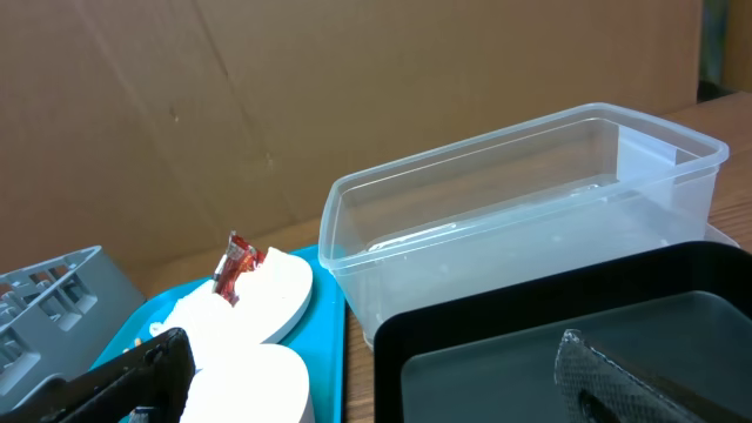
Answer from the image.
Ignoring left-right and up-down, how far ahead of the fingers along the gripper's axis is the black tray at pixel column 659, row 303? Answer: The gripper's remaining advance to be level with the black tray at pixel column 659, row 303 is 6.5 inches.
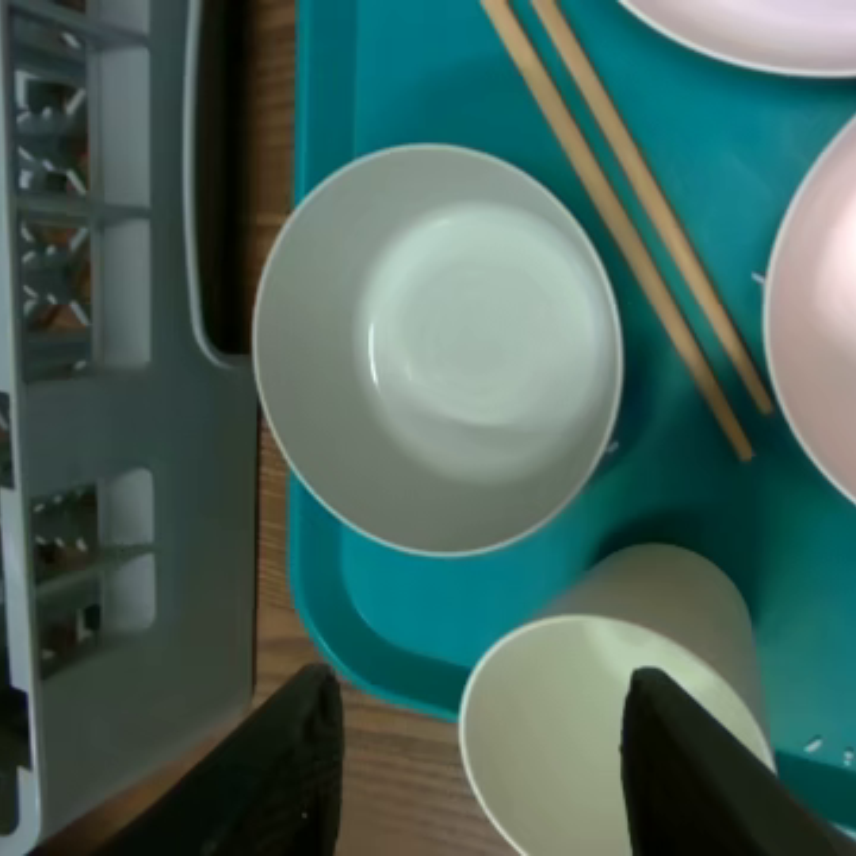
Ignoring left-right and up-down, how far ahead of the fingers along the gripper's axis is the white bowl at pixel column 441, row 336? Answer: The gripper's remaining advance to be level with the white bowl at pixel column 441, row 336 is 7.5 inches.
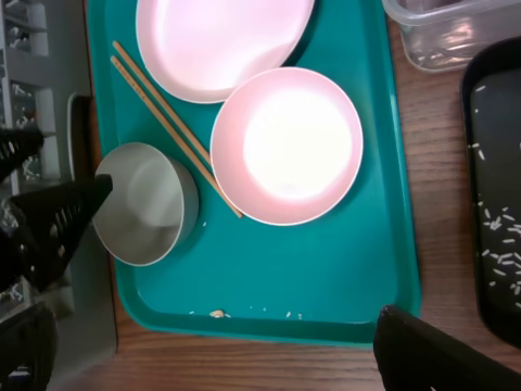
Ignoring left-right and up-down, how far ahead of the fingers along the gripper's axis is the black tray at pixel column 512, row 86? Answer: The gripper's remaining advance to be level with the black tray at pixel column 512, row 86 is 6.9 inches.
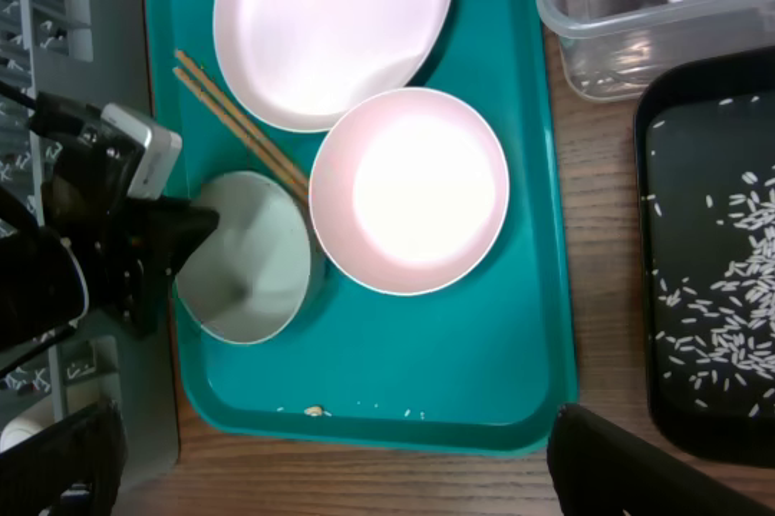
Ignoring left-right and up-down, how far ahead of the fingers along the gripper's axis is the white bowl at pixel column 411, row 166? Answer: The gripper's remaining advance to be level with the white bowl at pixel column 411, row 166 is 9.2 inches.
